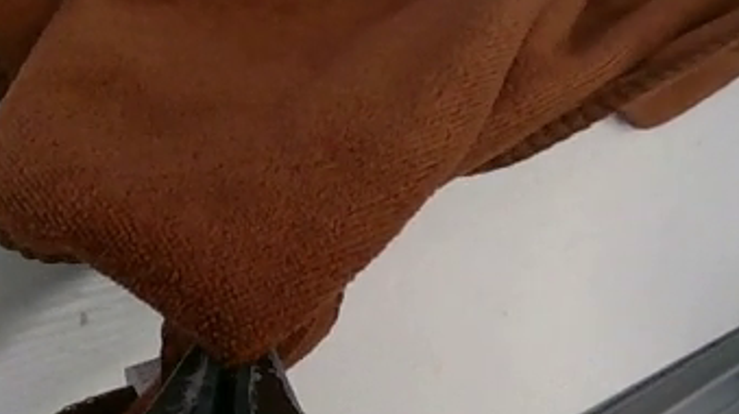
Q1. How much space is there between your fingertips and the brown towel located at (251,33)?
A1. Roughly 10.0 cm.

